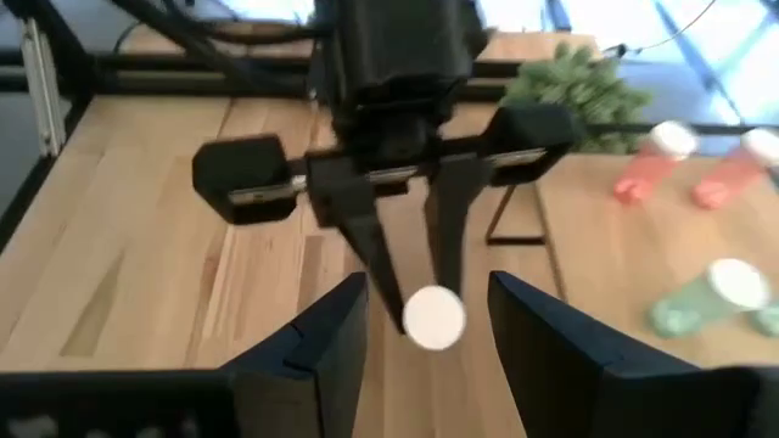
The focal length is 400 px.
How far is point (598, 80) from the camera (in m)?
0.40
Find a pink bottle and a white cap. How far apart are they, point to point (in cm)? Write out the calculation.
Pink bottle: pixel (670, 144), depth ≈ 25.3 cm
White cap: pixel (737, 280), depth ≈ 19.8 cm
Difference in the image plane ≈ 8.0 cm
Depth difference = 25.3 - 19.8 = 5.5 cm
Distance = √(difference in the image plane² + depth difference²) = √(8.0² + 5.5²) = 9.7 cm
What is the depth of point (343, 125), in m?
0.18
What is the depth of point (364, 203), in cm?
18.3
